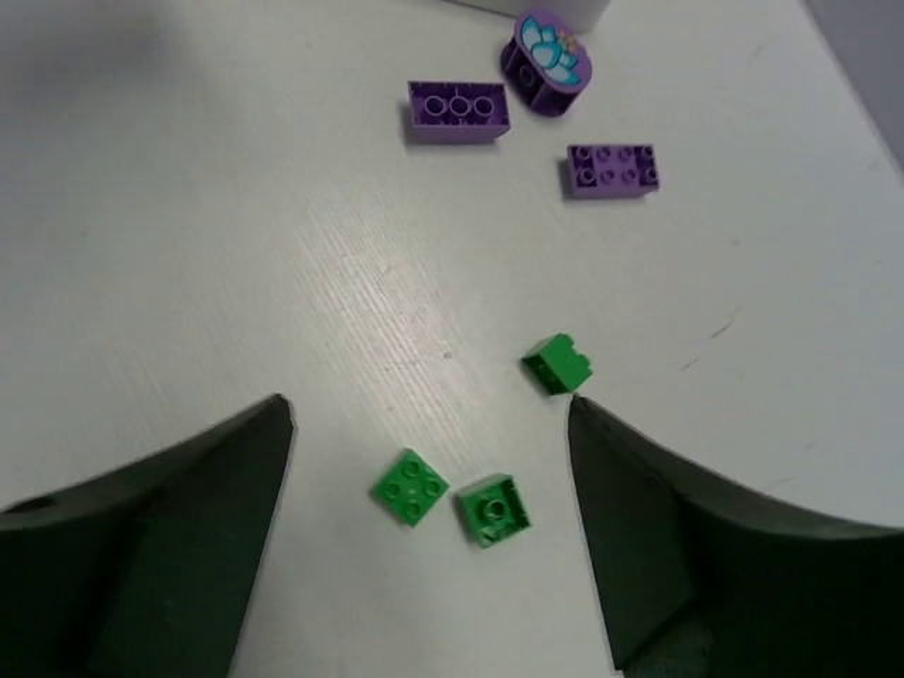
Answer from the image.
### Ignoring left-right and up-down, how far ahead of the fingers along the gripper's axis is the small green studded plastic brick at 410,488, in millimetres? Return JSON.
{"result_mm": 53}

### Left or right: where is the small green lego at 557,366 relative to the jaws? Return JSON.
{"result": "right"}

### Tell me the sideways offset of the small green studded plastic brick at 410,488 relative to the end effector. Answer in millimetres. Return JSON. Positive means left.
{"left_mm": 18}

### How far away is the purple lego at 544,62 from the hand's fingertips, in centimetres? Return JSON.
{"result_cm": 29.5}

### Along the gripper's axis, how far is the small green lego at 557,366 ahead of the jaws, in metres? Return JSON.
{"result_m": 0.117}

